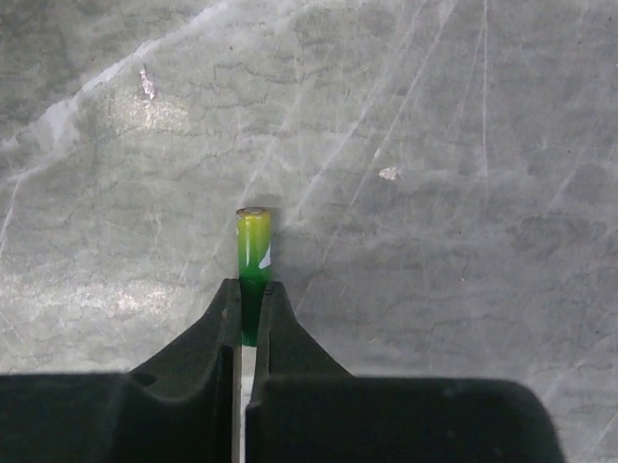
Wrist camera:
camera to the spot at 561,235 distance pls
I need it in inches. Approximately 5.9 inches.
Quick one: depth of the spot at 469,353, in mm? It's 159 millimeters away.
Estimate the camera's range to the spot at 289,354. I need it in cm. It's 8.7 centimeters away.
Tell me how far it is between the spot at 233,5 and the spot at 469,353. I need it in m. Just about 0.130 meters.
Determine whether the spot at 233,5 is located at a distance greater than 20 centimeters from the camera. no
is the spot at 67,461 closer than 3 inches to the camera yes
